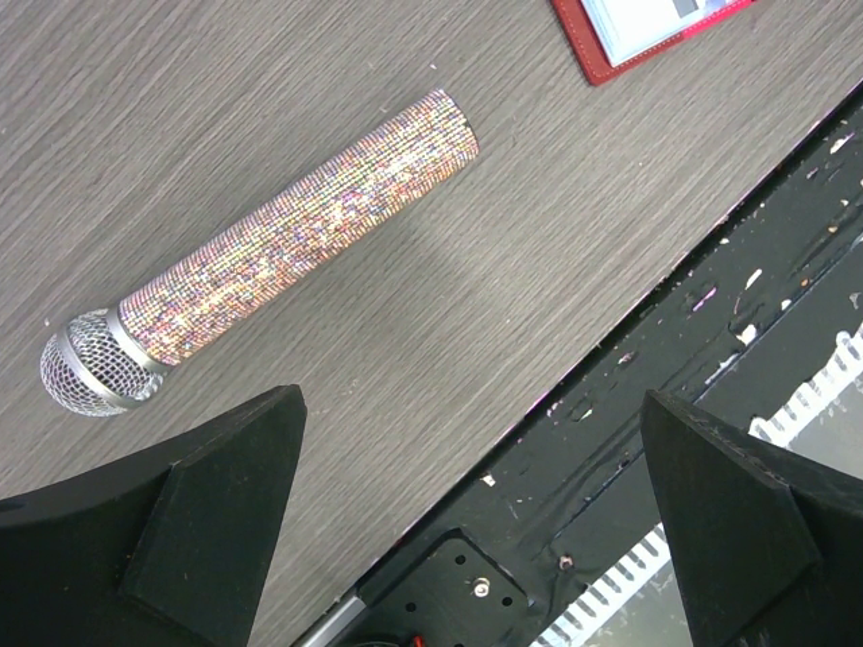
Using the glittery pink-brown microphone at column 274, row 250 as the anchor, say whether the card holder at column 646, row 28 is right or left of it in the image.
Right.
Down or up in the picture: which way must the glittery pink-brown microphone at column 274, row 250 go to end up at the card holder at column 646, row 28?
Up.
